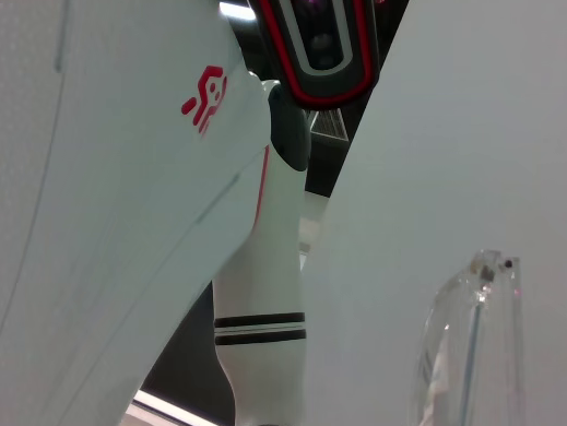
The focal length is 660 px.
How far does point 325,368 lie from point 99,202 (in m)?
0.630

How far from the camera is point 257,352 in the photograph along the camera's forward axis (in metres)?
0.466

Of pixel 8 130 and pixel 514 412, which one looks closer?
pixel 8 130

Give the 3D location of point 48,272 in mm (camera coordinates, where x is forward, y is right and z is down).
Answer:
(234, -83, 21)

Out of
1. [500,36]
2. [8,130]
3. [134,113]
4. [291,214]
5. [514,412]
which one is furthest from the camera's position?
[500,36]

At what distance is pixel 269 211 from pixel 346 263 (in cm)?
43.4

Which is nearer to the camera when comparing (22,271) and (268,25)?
(22,271)

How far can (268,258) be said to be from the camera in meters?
0.465

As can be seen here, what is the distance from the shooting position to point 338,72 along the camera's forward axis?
1.050ft

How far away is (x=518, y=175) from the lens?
0.873m

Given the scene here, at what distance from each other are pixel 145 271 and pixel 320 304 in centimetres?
57.4

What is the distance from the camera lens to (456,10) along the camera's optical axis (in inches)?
38.22

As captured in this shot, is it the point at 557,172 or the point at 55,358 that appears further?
the point at 557,172

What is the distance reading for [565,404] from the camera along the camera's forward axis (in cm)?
76.9

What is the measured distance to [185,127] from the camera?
0.275 metres

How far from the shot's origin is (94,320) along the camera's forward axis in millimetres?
277

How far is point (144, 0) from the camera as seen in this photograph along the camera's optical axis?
226 mm

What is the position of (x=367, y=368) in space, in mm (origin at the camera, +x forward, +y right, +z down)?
(823, 103, 191)

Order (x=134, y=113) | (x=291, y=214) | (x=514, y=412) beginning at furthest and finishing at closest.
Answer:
1. (x=514, y=412)
2. (x=291, y=214)
3. (x=134, y=113)

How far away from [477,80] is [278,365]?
1.995ft

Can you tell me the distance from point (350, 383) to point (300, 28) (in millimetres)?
611

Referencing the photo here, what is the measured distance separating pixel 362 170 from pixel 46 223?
721mm

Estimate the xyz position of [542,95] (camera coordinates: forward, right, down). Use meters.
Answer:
(0.901, 0.348, -0.158)
